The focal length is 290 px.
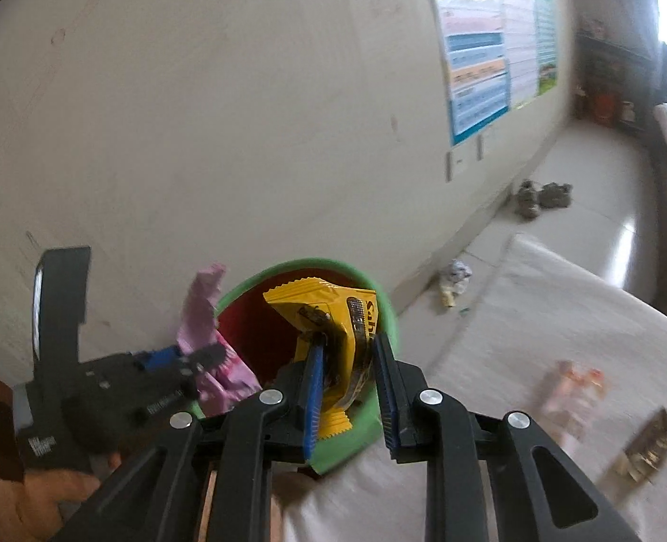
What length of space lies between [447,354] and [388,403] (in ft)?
0.69

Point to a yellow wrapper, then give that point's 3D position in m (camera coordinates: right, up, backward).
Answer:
(340, 316), at (0.003, -0.017, -0.107)

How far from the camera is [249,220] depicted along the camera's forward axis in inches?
16.29

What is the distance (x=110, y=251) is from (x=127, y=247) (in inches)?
1.02

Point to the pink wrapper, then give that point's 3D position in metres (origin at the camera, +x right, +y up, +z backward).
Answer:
[202,302], at (-0.103, -0.024, -0.213)

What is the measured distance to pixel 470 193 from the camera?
2.607 ft

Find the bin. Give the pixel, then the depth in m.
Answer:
[241,325], 0.383 m

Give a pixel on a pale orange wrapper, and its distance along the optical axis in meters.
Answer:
(574, 387), 0.168 meters

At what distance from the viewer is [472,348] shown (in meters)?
0.26

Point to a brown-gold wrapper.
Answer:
(649, 444)

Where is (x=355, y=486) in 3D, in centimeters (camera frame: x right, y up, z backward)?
(1.6, -18.3, -19.9)

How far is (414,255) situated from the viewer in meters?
0.74

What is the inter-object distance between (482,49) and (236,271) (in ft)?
2.61

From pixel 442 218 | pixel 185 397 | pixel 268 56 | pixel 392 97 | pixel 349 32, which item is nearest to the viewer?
pixel 185 397

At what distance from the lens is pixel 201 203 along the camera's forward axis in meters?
0.35

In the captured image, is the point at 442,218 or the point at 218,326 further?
the point at 442,218

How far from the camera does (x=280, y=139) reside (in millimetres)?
380

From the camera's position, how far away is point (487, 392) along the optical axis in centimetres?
22.3

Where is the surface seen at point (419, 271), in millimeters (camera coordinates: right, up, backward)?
(241, -1, -797)

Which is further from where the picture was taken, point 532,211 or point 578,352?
point 532,211

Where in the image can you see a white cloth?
(560, 312)

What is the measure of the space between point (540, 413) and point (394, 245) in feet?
1.73

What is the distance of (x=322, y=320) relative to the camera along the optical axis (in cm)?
10.7
